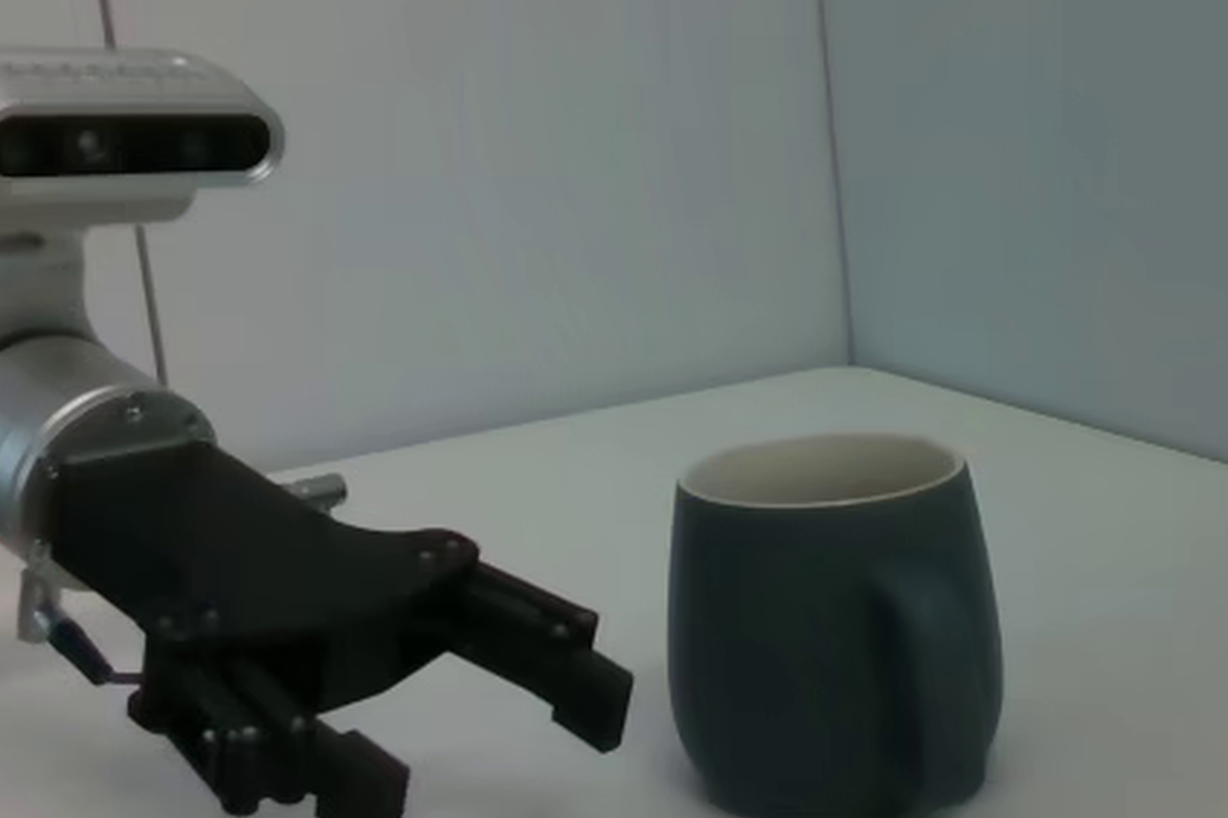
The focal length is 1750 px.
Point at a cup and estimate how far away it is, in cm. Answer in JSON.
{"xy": [828, 622], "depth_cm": 44.2}
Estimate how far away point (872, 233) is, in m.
1.00
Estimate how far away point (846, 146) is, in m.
1.01
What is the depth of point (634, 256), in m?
0.97
